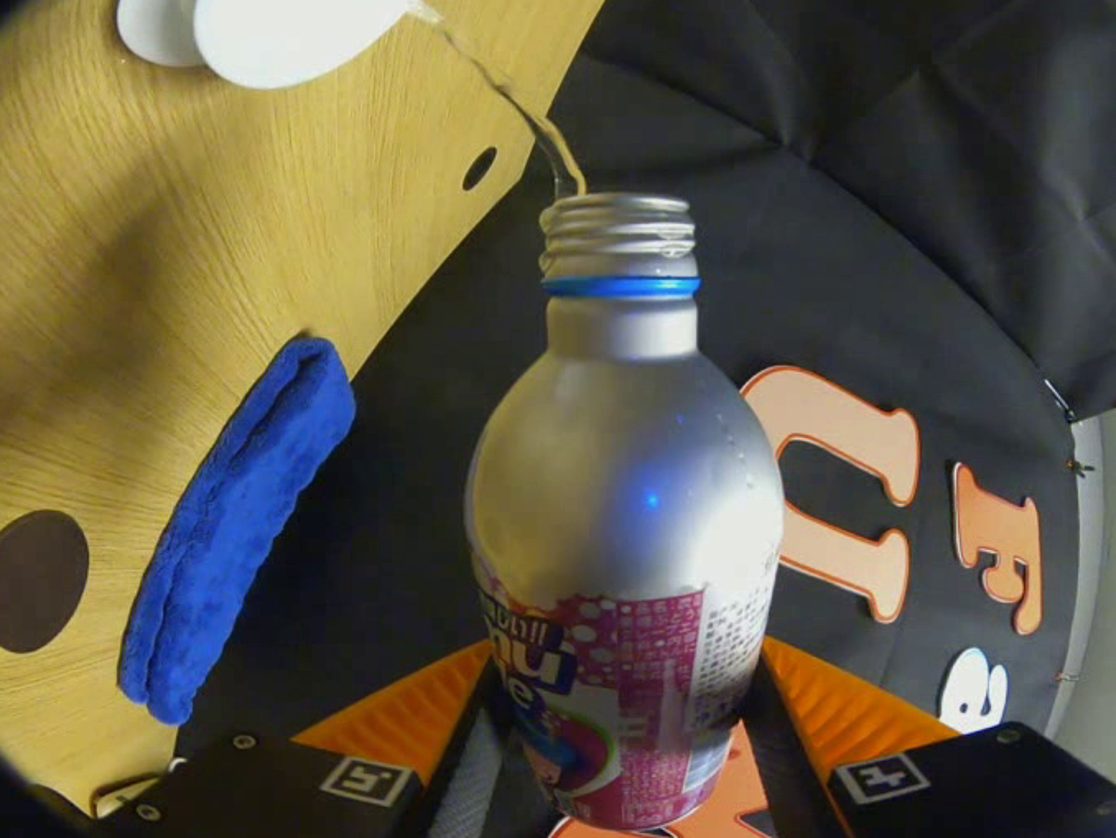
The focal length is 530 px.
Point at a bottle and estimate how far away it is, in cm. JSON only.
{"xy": [626, 526], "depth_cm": 8.0}
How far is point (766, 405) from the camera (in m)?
0.586
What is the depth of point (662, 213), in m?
0.087
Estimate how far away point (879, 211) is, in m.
0.738
